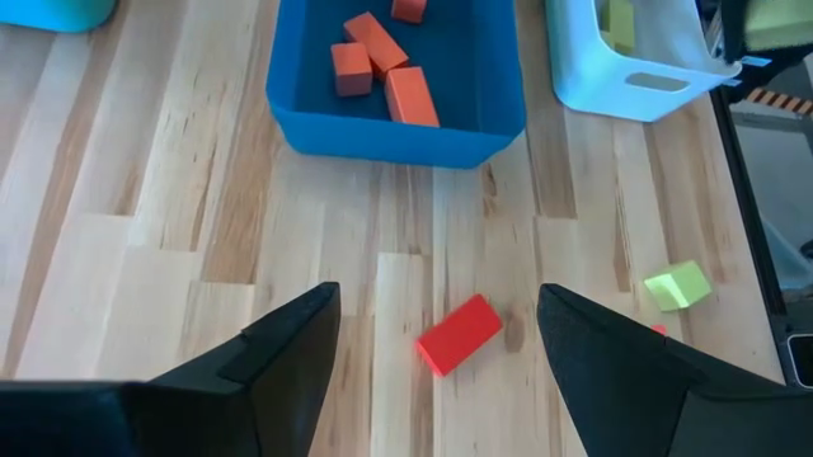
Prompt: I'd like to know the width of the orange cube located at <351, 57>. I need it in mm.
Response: 28

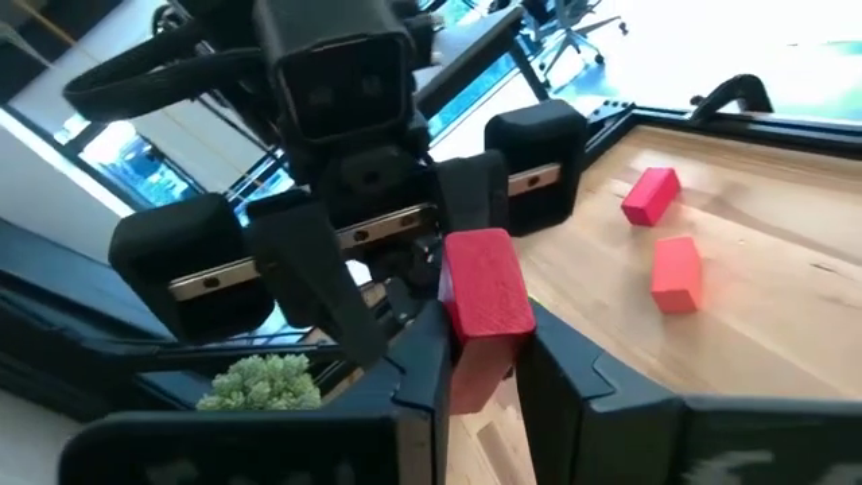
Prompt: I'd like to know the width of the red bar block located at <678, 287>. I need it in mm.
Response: 39

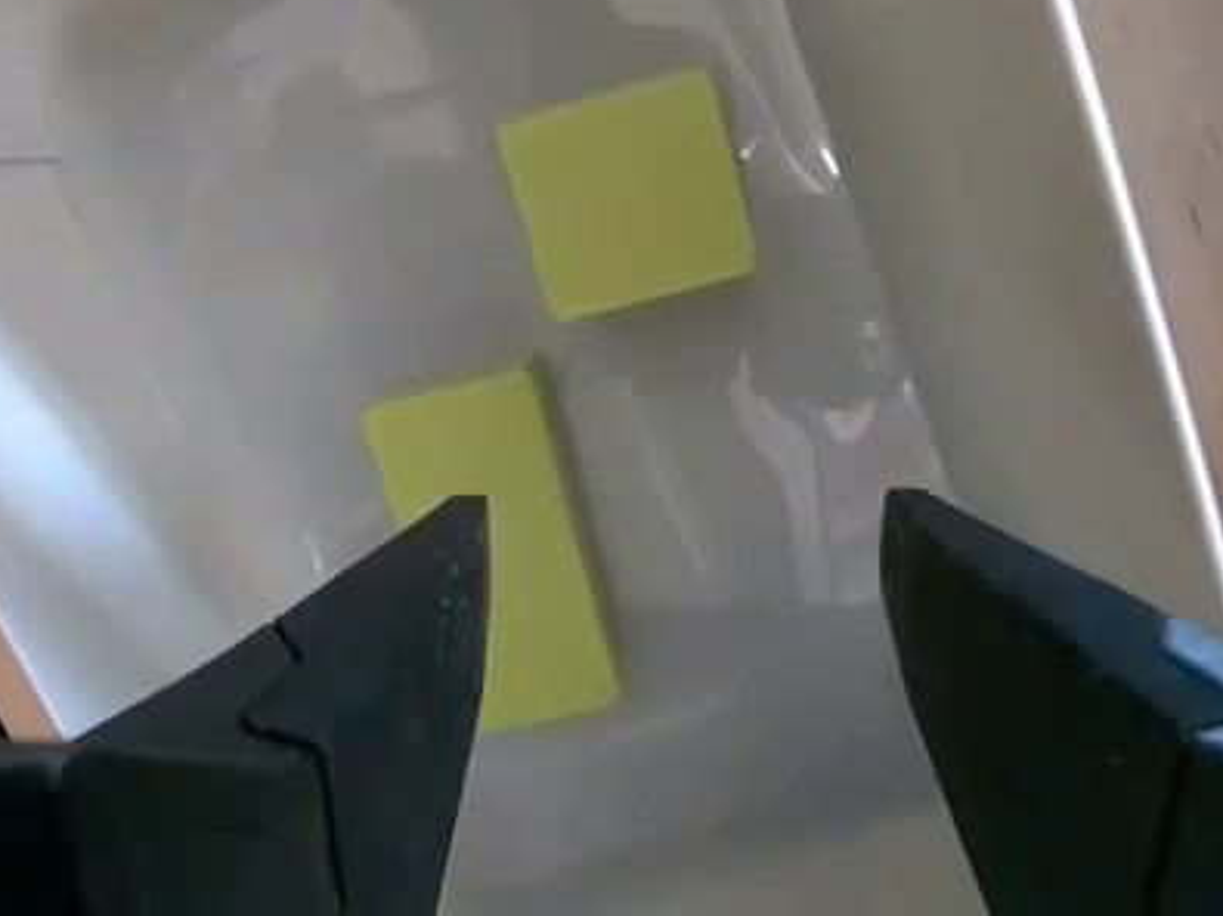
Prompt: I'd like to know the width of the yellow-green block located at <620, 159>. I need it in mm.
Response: 32

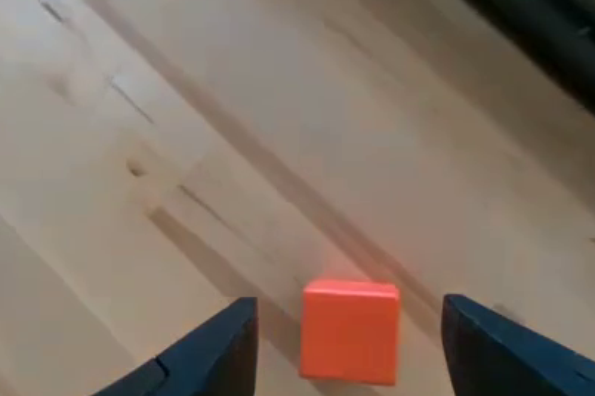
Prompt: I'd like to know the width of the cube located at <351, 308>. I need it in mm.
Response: 29

